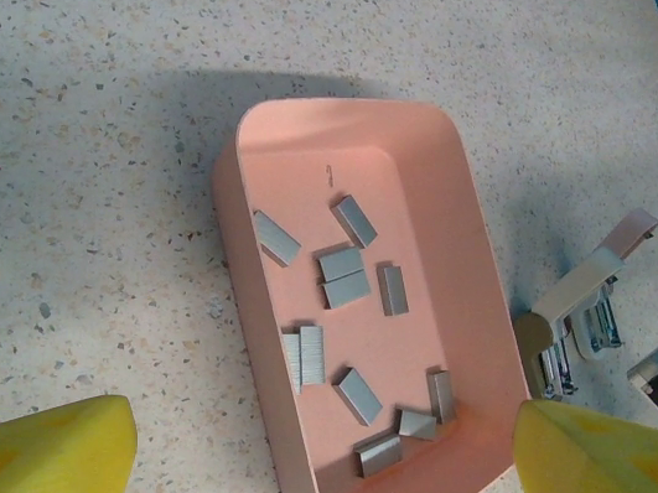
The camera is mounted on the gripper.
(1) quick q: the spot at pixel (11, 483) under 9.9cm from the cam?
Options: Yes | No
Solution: Yes
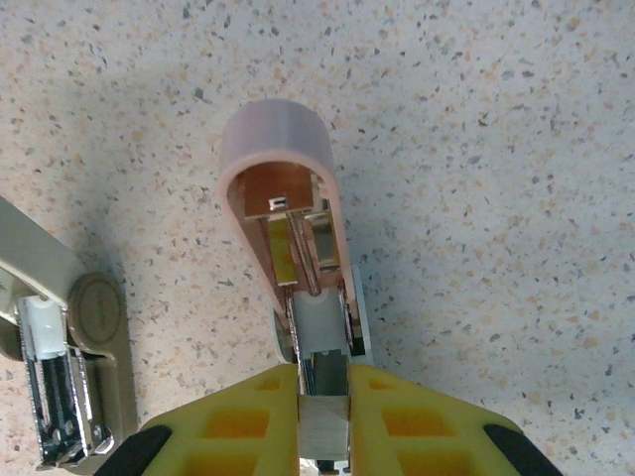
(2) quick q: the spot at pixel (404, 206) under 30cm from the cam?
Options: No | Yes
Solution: Yes
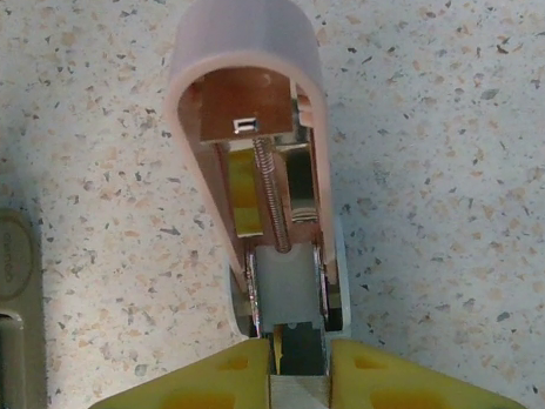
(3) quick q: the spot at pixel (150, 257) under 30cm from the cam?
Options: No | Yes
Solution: Yes
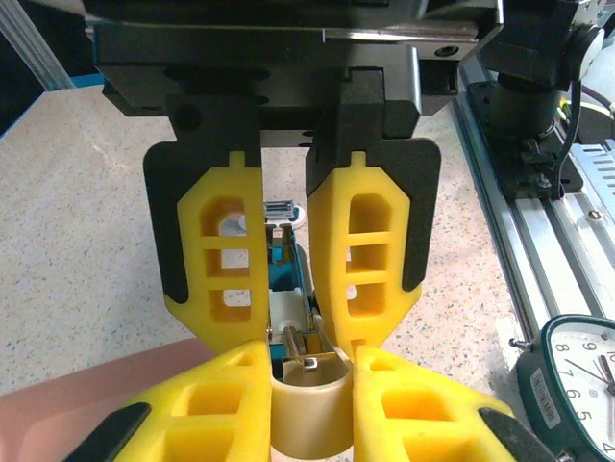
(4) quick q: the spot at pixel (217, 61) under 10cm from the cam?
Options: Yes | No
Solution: Yes
